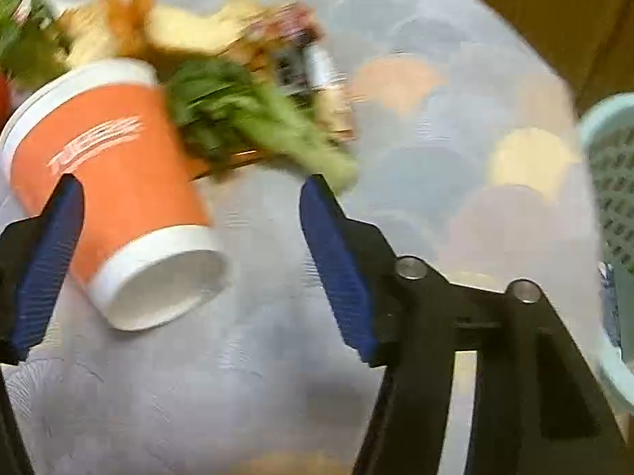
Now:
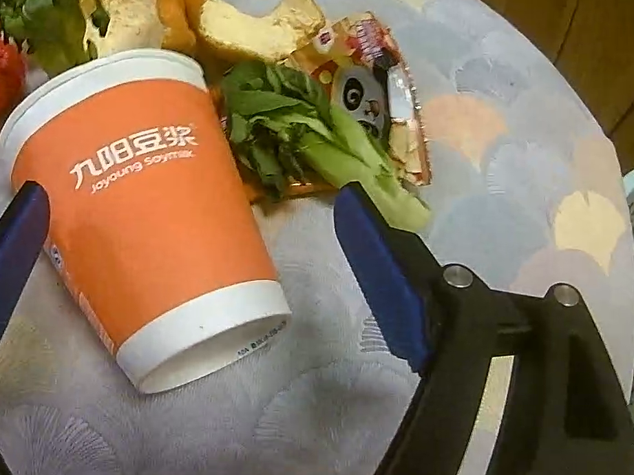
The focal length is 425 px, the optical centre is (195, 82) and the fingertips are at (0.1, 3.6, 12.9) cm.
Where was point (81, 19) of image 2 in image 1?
[47, 46]
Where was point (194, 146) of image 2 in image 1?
[141, 131]
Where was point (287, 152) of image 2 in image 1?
[225, 127]
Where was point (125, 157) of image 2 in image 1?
[85, 147]
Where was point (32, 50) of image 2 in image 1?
[14, 76]
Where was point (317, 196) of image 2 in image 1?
[257, 163]
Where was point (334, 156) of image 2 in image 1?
[264, 126]
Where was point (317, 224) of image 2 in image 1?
[259, 186]
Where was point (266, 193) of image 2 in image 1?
[213, 165]
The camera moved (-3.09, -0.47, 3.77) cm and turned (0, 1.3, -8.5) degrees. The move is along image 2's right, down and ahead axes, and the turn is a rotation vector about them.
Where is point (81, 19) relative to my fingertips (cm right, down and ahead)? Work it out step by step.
Same point in image 1: (47, 46)
Lens distortion: too large to triangulate
Depth: about 17.6 cm
Right of the camera: about -4.9 cm
Down from the camera: about -2.7 cm
From the fingertips = (right, down, depth) - fingertips = (-4.9, -2.7, 17.6) - (0.1, 3.6, 12.9) = (-5.0, -6.3, 4.7) cm
Between the fingers? no
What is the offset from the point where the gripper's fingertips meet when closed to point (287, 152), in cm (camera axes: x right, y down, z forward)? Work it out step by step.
Same point in image 1: (225, 127)
Lens distortion: small
Without the rotation = (225, 127) rotated by (0, -1.3, 8.5) degrees = (208, 130)
Parallax in x = 208 - 287 = -79 px
Pixels from centre = 208 - 195 = 13 px
Depth = (focal length * move right - pixels from centre * move ahead) / parallax = (425 * (-3.09) - 13 * 3.77) / (-79) = (-1313.25 - 49.01) / (-79) = -1362.26 / (-79) = 17.2 cm
Right of the camera = (x - centre x) * depth / focal length = (287 - 195) * 17.2 / 425 = 3.7 cm
Down from the camera = (y - centre y) * depth / focal length = (152 - 82) * 17.2 / 425 = 2.8 cm
From the fingertips = (right, down, depth) - fingertips = (3.7, 2.8, 17.2) - (0.1, 3.6, 12.9) = (3.6, -0.8, 4.3) cm
Between the fingers? no
